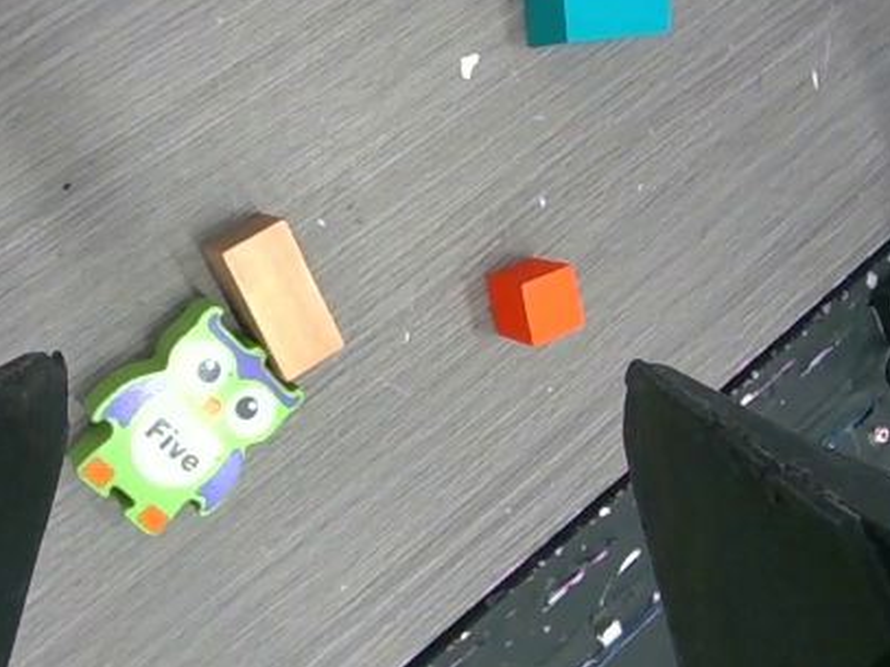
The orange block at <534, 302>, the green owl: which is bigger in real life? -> The green owl.
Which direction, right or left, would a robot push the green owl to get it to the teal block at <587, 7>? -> Right.
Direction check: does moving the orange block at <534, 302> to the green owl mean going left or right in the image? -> Left.
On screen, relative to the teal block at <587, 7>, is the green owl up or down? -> Down.
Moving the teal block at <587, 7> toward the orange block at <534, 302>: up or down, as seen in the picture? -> Down.
